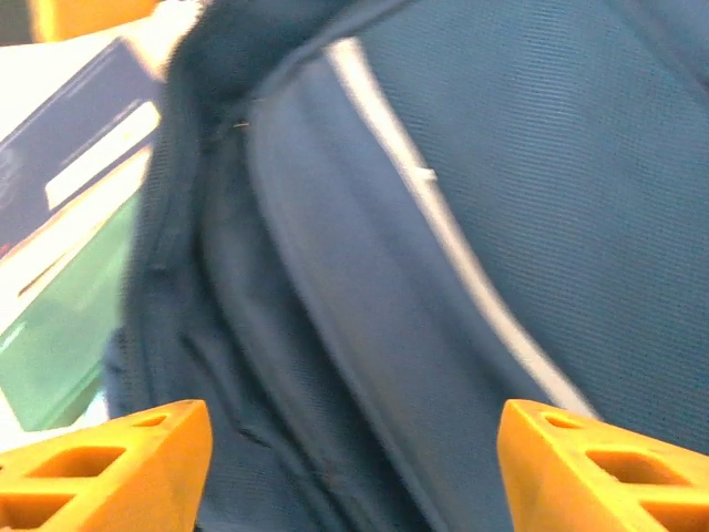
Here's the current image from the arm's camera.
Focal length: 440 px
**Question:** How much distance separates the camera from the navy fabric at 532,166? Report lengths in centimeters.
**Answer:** 15.6 centimetres

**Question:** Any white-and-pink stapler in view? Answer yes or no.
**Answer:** No

